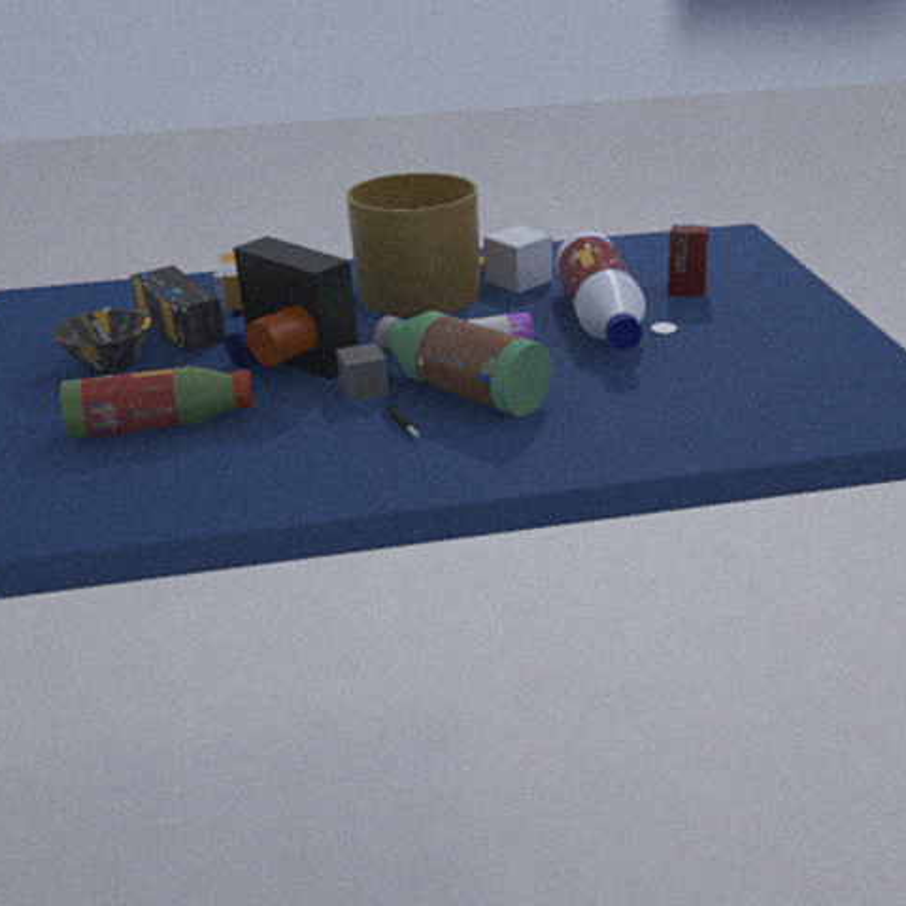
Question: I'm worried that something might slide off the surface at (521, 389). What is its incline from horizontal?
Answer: 90 deg.

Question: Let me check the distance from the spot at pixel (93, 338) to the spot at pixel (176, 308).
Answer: 8.1 centimeters.

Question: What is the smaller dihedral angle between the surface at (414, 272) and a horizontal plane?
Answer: 88 deg.

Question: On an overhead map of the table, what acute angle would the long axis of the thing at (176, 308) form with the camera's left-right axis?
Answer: 57 deg.

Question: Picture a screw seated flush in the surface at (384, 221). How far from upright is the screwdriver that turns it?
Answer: 90 deg.

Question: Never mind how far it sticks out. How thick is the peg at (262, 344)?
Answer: 3.9 centimeters.

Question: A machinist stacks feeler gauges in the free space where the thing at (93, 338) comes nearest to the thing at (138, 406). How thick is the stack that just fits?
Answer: 6.8 centimeters.

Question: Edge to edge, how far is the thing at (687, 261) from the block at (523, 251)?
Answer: 12.0 centimeters.

